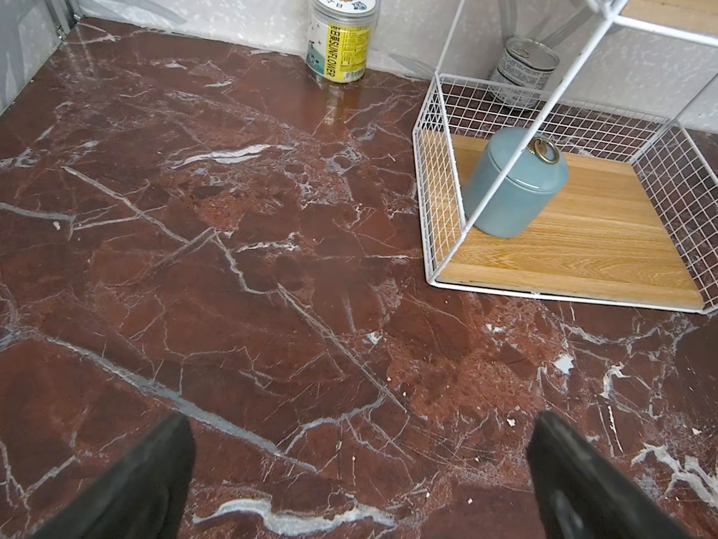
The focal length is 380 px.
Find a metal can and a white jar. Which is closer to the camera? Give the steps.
Metal can: pixel (528, 62), depth ≈ 50.2 cm
White jar: pixel (341, 1), depth ≈ 44.1 cm
Depths: 44.1 < 50.2
Closer: white jar
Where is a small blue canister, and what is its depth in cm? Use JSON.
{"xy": [536, 179], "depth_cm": 32.3}
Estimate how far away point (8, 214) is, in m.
0.315
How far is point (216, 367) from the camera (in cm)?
28.1
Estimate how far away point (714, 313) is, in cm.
40.4
